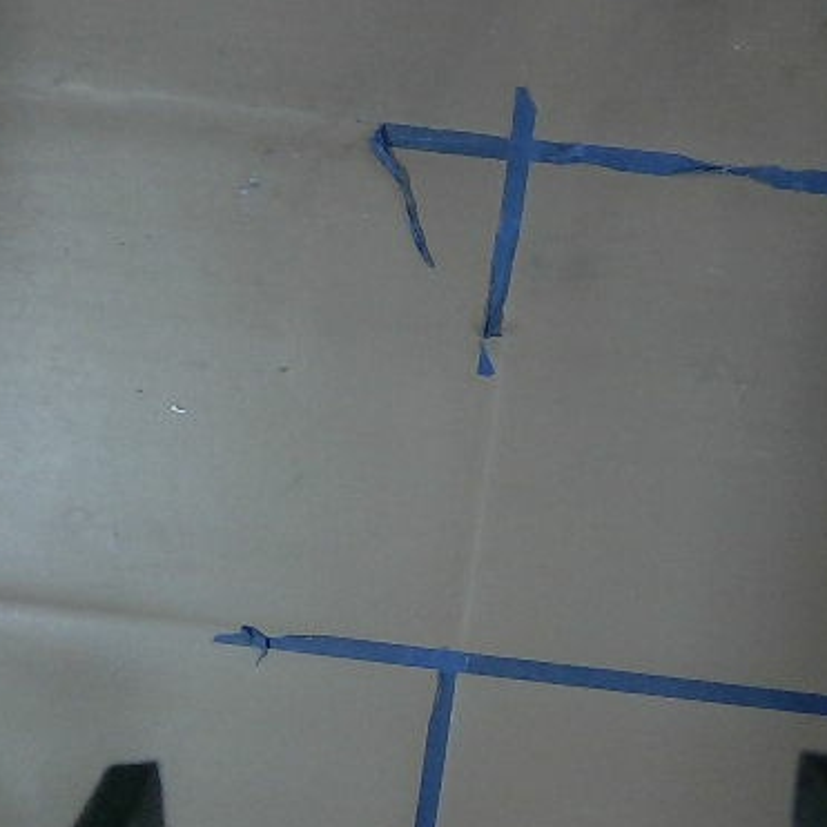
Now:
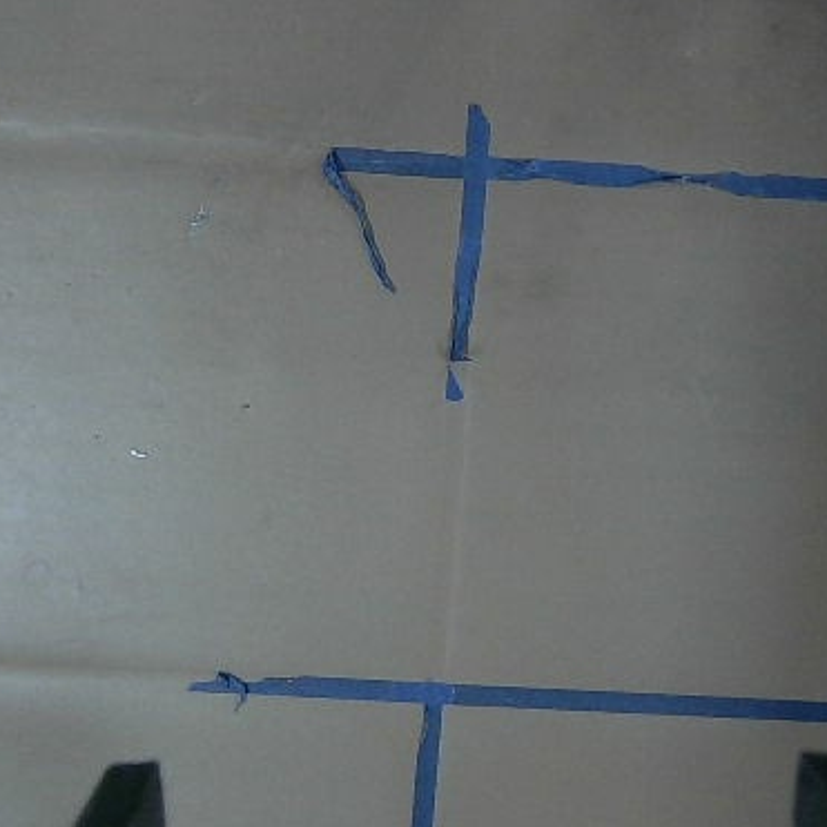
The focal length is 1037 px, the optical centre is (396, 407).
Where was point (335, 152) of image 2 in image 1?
[384, 128]
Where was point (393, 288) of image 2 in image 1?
[432, 263]
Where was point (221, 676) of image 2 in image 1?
[245, 629]
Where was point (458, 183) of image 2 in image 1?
[501, 164]
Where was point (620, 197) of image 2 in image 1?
[660, 185]
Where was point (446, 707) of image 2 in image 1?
[461, 675]
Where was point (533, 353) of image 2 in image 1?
[566, 334]
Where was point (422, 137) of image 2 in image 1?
[469, 117]
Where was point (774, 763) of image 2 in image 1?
[782, 755]
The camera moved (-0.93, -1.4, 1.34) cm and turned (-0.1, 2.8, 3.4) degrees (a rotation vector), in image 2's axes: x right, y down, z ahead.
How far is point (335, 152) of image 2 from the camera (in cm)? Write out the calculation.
Match in image 1: (384, 128)
Lens distortion: small
With the camera's turn undone = (384, 128) rotated by (0.1, -2.8, -3.4) degrees = (317, 128)
Disparity in y = 128 - 152 = -24 px
Pixels from centre = 128 - 407 = -279 px
Depth = (focal length * move down - pixels from centre * move ahead) / disparity = (1037 * (-1.4) - (-279) * 1.34) / (-24) = (-1451.8 - (-373.86)) / (-24) = -1077.94 / (-24) = 44.9 cm
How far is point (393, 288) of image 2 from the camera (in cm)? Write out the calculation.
Match in image 1: (432, 263)
Lens distortion: small
With the camera's turn undone = (432, 263) rotated by (0.1, -2.8, -3.4) degrees = (373, 261)
Disparity in y = 261 - 288 = -27 px
Pixels from centre = 261 - 407 = -146 px
Depth = (focal length * move down - pixels from centre * move ahead) / disparity = (1037 * (-1.4) - (-146) * 1.34) / (-27) = (-1451.8 - (-195.64)) / (-27) = -1256.16 / (-27) = 46.5 cm
